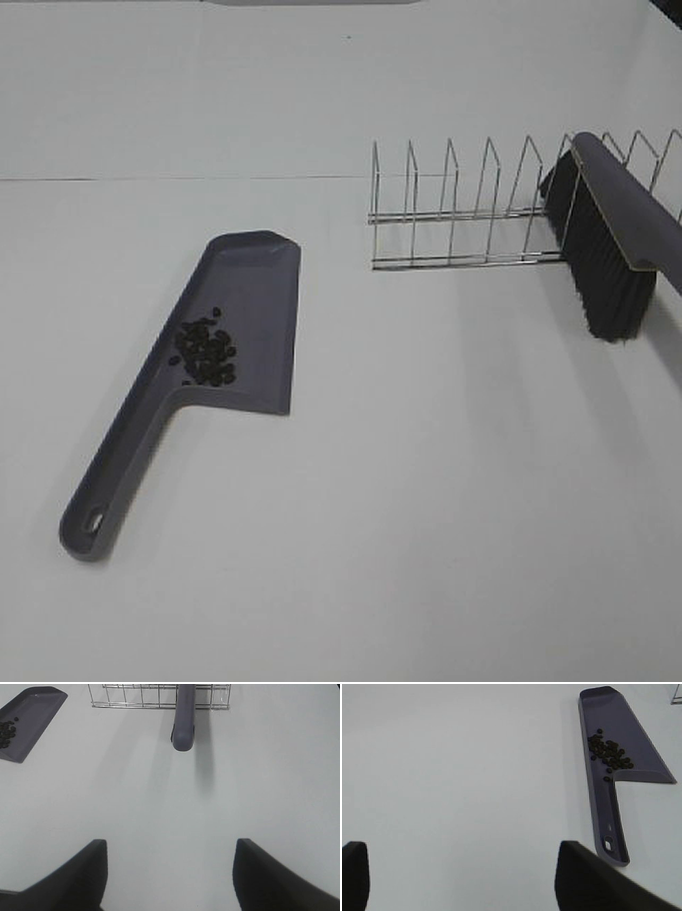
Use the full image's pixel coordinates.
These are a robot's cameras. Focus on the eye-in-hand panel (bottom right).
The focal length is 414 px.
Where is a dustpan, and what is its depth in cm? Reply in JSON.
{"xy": [627, 724], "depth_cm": 49.1}
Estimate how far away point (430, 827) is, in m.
0.42
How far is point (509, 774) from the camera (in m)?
0.46
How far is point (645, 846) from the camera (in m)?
0.38
